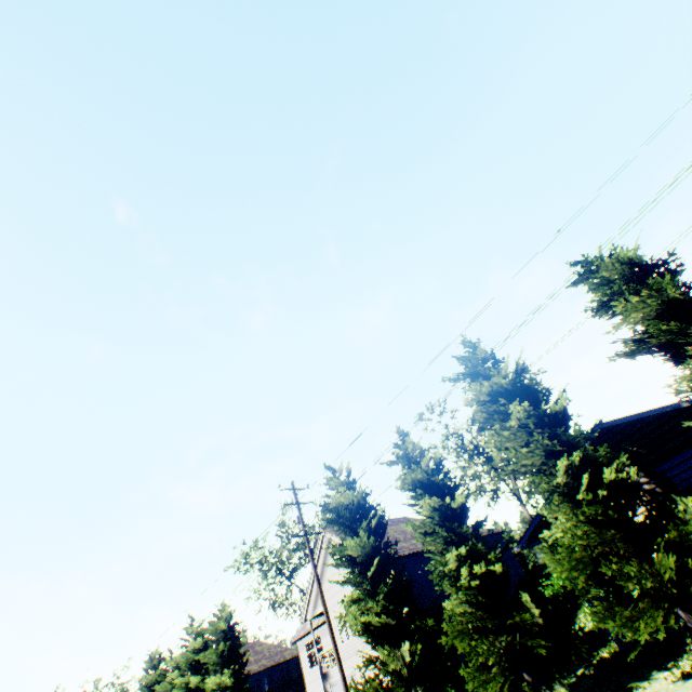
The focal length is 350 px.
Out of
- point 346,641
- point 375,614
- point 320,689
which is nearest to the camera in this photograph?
point 375,614

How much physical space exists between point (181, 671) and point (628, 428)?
135ft

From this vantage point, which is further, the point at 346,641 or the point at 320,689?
the point at 320,689

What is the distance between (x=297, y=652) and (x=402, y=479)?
6046 centimetres

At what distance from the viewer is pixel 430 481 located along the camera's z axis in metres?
15.3

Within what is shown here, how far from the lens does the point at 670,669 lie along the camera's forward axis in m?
10.0

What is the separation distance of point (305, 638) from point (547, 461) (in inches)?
1350

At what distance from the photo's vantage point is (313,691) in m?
31.4

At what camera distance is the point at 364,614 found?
16.1m

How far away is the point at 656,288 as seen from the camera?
10.7 meters

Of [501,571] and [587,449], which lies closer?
[587,449]

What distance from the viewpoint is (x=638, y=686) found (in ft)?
33.3

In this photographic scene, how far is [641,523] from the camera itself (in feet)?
35.6

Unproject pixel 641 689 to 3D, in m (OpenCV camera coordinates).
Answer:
(8.42, 9.77, 9.85)

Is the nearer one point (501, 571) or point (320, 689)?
point (501, 571)

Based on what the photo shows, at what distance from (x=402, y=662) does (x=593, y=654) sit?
754 cm

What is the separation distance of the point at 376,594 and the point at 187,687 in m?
23.1

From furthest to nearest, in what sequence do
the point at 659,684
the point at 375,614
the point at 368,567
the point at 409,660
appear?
the point at 368,567
the point at 375,614
the point at 409,660
the point at 659,684

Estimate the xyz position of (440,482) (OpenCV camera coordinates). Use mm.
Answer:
(4065, 5877, 14867)

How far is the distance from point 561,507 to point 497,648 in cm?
508

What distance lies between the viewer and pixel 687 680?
913cm

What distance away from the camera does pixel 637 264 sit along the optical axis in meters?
11.4

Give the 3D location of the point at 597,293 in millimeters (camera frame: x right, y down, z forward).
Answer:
(8617, -1797, 11859)
